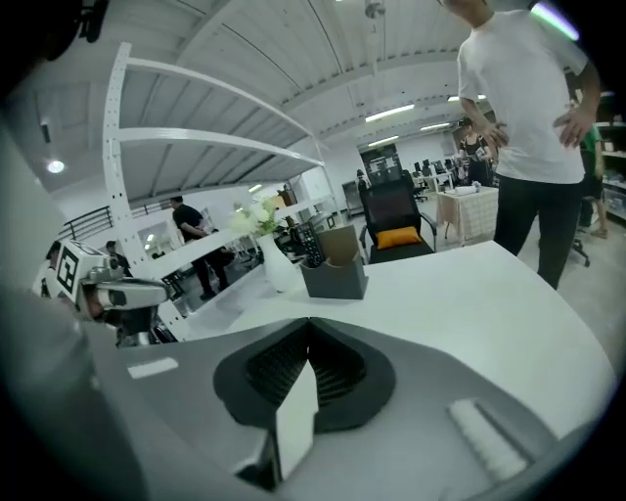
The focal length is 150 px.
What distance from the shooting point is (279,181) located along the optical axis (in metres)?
1.899

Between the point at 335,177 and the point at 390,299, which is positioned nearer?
the point at 390,299

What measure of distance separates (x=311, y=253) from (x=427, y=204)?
4276mm

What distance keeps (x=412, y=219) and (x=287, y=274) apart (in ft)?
3.948

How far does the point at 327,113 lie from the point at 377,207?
302.9 centimetres

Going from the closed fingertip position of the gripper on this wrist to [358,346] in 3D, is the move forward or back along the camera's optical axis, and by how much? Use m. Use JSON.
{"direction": "back", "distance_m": 0.051}

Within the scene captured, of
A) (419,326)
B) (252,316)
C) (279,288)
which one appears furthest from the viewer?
(279,288)

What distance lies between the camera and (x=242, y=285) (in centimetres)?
98.7

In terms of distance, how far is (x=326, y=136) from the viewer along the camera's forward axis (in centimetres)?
371.3

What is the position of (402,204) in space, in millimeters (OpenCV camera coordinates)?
(813, -377, 1173)

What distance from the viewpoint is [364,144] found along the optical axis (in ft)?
13.879

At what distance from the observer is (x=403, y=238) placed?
1.127 meters

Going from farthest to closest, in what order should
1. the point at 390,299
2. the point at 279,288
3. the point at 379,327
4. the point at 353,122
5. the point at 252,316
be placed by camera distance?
the point at 353,122 > the point at 279,288 > the point at 252,316 > the point at 390,299 > the point at 379,327

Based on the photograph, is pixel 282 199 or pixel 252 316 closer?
pixel 252 316

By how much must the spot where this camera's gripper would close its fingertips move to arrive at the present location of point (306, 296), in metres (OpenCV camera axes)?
(-0.006, 0.097, 0.329)

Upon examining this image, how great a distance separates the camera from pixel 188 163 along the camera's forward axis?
589mm

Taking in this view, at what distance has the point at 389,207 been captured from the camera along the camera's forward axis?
123.6 centimetres

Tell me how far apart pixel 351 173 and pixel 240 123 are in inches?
168.66

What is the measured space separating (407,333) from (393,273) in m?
0.195

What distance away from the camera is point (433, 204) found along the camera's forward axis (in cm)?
305.3

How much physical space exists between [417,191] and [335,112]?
10.268ft

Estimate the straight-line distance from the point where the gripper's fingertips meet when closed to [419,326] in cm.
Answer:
23.8

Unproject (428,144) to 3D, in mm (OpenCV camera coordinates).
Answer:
(3756, -3252, 3433)

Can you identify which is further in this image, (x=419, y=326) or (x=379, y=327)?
(x=379, y=327)

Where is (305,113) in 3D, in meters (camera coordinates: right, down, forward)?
(-0.110, -2.806, 2.537)

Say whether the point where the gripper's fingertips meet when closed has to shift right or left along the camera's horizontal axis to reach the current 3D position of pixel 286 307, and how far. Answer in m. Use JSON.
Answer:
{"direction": "left", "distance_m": 0.066}

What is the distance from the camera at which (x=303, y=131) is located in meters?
1.511
